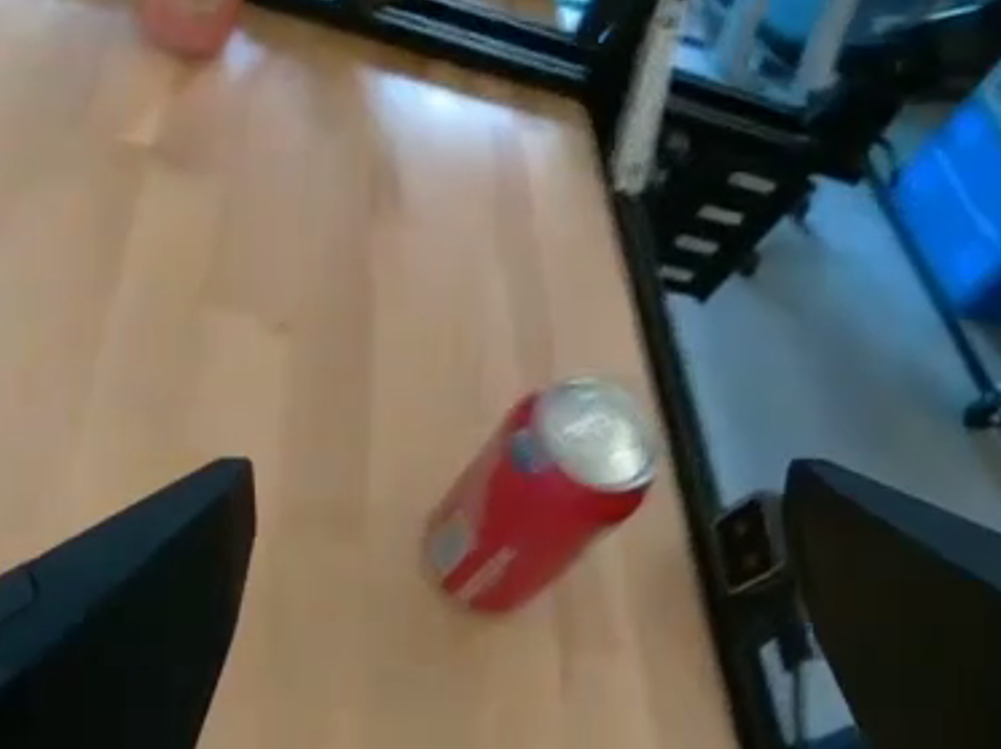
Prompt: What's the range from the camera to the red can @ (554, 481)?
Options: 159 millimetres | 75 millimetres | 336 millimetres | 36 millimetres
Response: 336 millimetres

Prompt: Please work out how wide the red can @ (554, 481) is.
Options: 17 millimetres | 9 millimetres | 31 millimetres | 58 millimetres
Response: 58 millimetres

